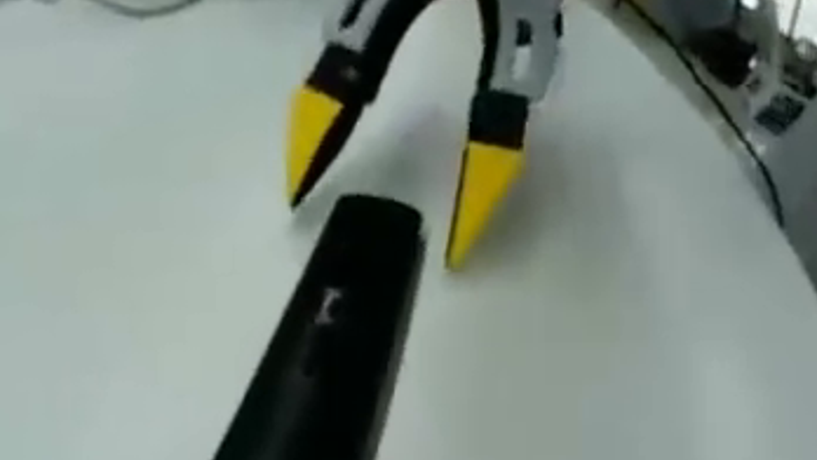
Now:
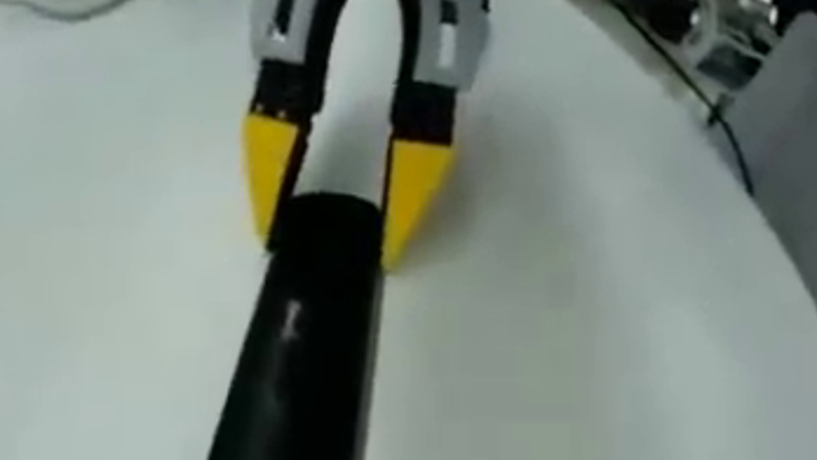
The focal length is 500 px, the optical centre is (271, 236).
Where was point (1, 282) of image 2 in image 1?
[53, 253]
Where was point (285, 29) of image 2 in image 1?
[352, 23]
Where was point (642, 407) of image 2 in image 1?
[680, 429]
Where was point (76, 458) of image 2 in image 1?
[112, 427]
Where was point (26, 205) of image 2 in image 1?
[86, 183]
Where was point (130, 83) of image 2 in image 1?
[196, 79]
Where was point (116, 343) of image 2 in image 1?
[165, 320]
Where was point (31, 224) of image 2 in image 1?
[89, 201]
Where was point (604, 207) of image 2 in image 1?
[654, 234]
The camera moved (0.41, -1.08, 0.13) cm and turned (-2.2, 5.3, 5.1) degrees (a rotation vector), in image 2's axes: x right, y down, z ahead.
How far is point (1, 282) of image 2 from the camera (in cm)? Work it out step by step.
Match in image 1: (53, 253)
Lens distortion: too large to triangulate
Depth ~ 18.7 cm
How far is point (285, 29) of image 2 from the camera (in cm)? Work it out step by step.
Match in image 1: (352, 23)
Lens distortion: too large to triangulate
Depth ~ 16.9 cm
